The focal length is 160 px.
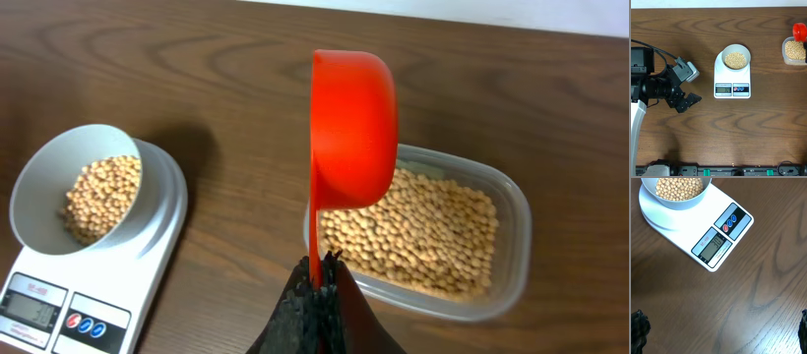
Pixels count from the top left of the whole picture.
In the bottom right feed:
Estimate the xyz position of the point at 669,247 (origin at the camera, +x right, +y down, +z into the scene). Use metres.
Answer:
(-0.101, -0.037, 0.332)

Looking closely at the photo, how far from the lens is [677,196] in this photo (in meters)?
0.30

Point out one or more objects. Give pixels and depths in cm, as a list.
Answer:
- scale (713, 231): 32.6 cm
- bowl (676, 188): 30.5 cm

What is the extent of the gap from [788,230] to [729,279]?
18.0cm

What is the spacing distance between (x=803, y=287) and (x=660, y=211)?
1.075 feet

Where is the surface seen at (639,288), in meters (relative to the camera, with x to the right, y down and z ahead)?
(-0.150, 0.043, 0.310)

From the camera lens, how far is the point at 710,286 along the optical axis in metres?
0.32

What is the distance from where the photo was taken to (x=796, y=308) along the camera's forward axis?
32.7 centimetres

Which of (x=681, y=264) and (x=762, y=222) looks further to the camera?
(x=762, y=222)

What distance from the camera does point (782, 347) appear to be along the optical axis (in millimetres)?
307

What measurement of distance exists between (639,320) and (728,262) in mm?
255

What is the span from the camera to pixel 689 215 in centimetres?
31.0

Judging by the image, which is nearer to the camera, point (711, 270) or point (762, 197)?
point (711, 270)

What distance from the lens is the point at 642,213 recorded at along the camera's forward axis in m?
0.31

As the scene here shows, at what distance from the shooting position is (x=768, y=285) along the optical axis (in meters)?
0.33

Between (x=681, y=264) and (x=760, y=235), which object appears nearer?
(x=681, y=264)

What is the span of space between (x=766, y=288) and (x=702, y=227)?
0.590ft

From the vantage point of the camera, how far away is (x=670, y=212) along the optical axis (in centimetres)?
30.4
